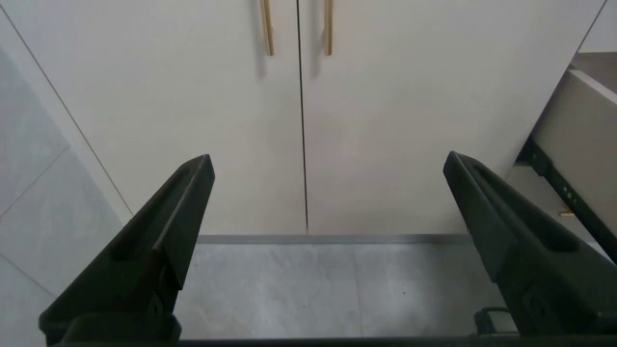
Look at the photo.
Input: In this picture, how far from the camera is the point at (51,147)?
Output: Approx. 21.9in.
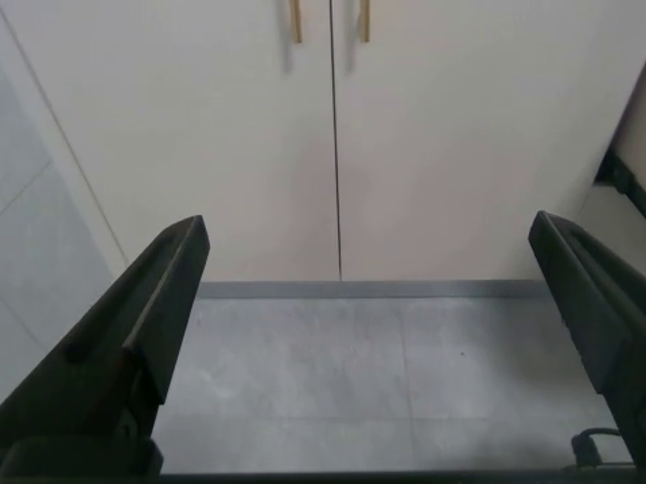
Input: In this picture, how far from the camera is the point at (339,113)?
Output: Approx. 25.4in.
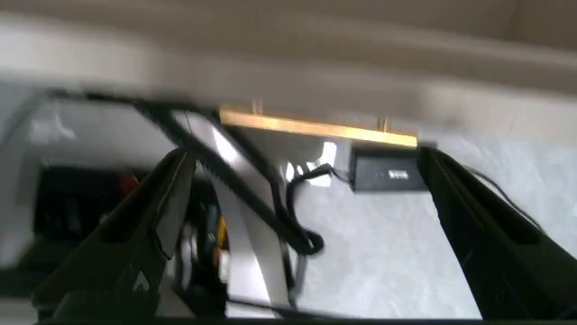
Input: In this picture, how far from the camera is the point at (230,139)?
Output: Approx. 17.9in.
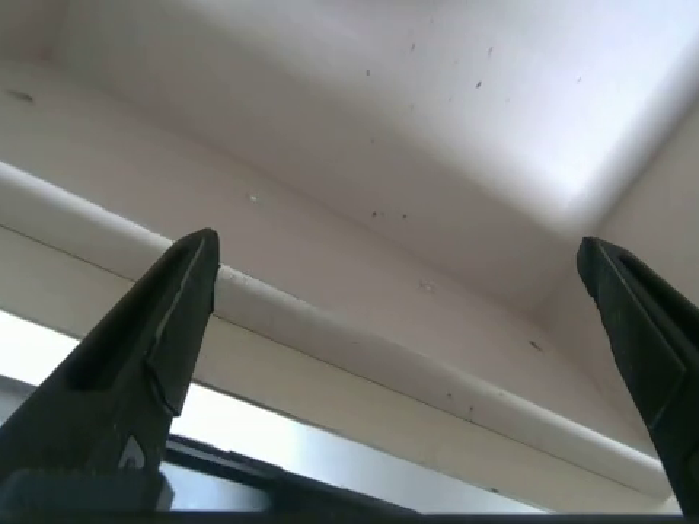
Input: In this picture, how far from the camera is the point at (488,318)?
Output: Approx. 10.7in.
